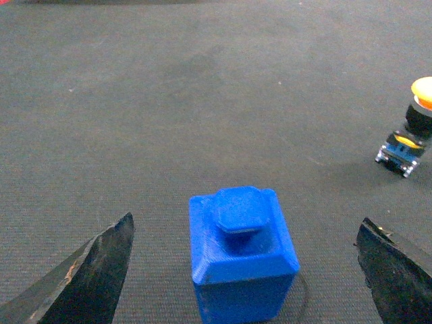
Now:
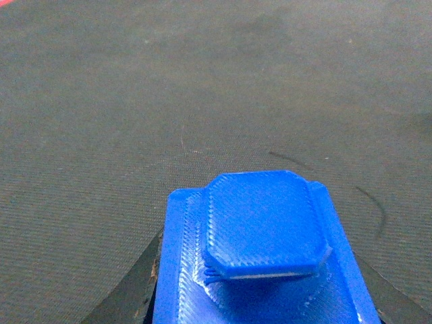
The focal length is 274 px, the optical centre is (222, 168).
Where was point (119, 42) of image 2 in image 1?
[40, 91]
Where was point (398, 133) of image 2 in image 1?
[322, 189]
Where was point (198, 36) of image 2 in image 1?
[128, 82]
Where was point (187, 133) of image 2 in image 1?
[106, 205]
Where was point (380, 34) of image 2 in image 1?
[307, 75]
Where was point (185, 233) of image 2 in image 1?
moved
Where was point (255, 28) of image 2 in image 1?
[188, 71]
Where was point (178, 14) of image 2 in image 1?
[109, 56]
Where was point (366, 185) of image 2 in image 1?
hidden
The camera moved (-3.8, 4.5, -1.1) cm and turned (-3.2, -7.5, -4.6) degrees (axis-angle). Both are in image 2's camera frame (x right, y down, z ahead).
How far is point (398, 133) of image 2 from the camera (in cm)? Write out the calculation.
Match in image 1: (322, 189)
Lens distortion: small
Corrected for the turn = (322, 189) rotated by (3.2, 7.5, 4.6) degrees = (363, 184)
Parallax in y = 184 - 133 = 51 px
Pixels from centre = 184 - 168 = 16 px
Depth = (focal length * move down - pixels from centre * move ahead) / parallax = (274 * 4.5 - 16 * (-1.1)) / 51 = (1233 - (-17.6)) / 51 = 1250.6 / 51 = 24.5 cm
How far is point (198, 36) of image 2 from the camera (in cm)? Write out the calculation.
Match in image 1: (128, 82)
Lens distortion: small
Corrected for the turn = (128, 82) rotated by (3.2, 7.5, 4.6) degrees = (173, 62)
Parallax in y = 62 - 36 = 26 px
Pixels from centre = 62 - 168 = -106 px
Depth = (focal length * move down - pixels from centre * move ahead) / parallax = (274 * 4.5 - (-106) * (-1.1)) / 26 = (1233 - 116.6) / 26 = 1116.4 / 26 = 42.9 cm
